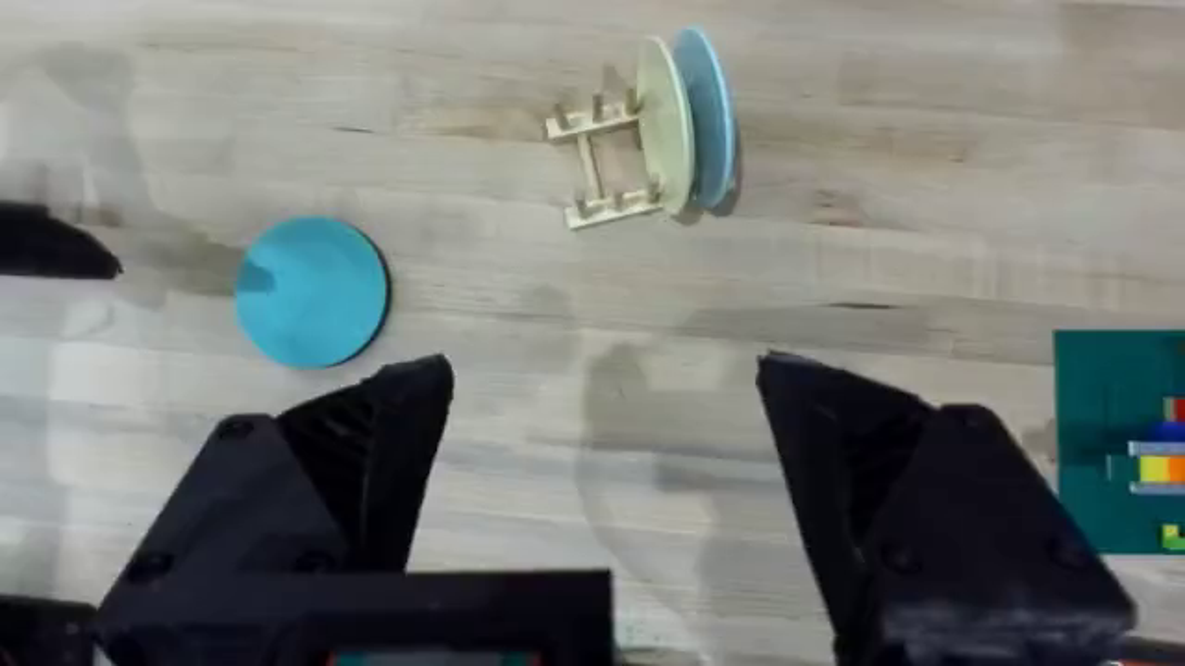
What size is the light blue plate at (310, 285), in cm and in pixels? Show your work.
Physical size ≈ 11.7 cm
Opposite edges: (236, 292), (387, 292)
Apparent size = 387 - 236 = 151 px
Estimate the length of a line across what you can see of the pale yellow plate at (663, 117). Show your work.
Physical size ≈ 10.9 cm
Opposite edges: (654, 37), (676, 213)
Apparent size = √((676 - 654)² + (213 - 37)²) = 177 px
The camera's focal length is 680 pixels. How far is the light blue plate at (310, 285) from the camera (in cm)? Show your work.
Distance = focal length · physical size / apparent size = 680 · 11.7 / 151 = 52.7 cm
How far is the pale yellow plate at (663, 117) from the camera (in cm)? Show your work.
Distance = focal length · physical size / apparent size = 680 · 10.9 / 177 = 41.9 cm
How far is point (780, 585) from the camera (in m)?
0.493
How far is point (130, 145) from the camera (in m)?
0.528
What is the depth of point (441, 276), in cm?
51.3
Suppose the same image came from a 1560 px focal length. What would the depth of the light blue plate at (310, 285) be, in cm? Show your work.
Distance = focal length · physical size / apparent size = 1560 · 11.7 / 151 = 120.9 cm
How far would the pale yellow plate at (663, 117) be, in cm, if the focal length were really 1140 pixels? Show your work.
Distance = focal length · physical size / apparent size = 1140 · 10.9 / 177 = 70.2 cm
